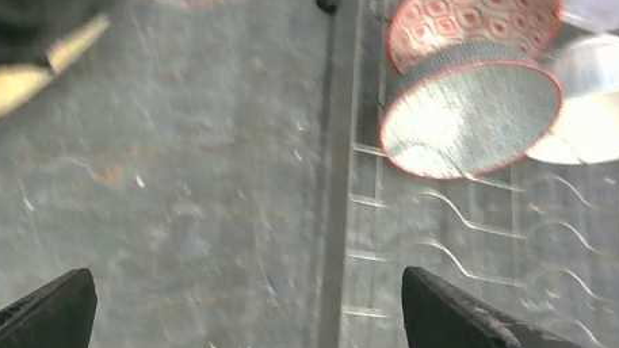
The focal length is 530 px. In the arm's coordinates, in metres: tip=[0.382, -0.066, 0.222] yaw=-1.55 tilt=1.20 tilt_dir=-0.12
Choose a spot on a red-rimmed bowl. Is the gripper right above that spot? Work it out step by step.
Red-rimmed bowl: pixel (469, 110)
Going straight down, the gripper lands at: (133, 331)
Error right in the image ≈ 0.229 m
Error up in the image ≈ 0.162 m
Image right, in the arm's axes = (cos(yaw), sin(yaw)) = (cos(-1.55), sin(-1.55)) = (0.021, -1.000)
Image up, in the arm's axes = (-sin(yaw), cos(yaw)) = (1.000, 0.021)
Move = error right × image right + error up × image up = 0.229 × (0.021, -1.000) + 0.162 × (1.000, 0.021) = (0.167, -0.226) m
Goal = tip + move = (0.382, -0.066) + (0.167, -0.226) = (0.549, -0.292) m
Length of the move = √(0.167² + (-0.226)²) = 0.281 m
Lined up (within 0.02 m)? 0.281 ≥ 0.02, so no
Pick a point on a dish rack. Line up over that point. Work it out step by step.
Dish rack: pixel (568, 248)
Going straight down, the gripper lands at: (133, 331)
Error right in the image ≈ 0.385 m
Error up in the image ≈ 0.080 m
Image right, in the arm's axes = (cos(yaw), sin(yaw)) = (cos(-1.55), sin(-1.55)) = (0.021, -1.000)
Image up, in the arm's axes = (-sin(yaw), cos(yaw)) = (1.000, 0.021)
Move = error right × image right + error up × image up = 0.385 × (0.021, -1.000) + 0.080 × (1.000, 0.021) = (0.088, -0.383) m
Goal = tip + move = (0.382, -0.066) + (0.088, -0.383) = (0.470, -0.449) m
Length of the move = √(0.088² + (-0.383)²) = 0.393 m
Lined up before moving (within 0.02 m)? 0.393 ≥ 0.02, so no
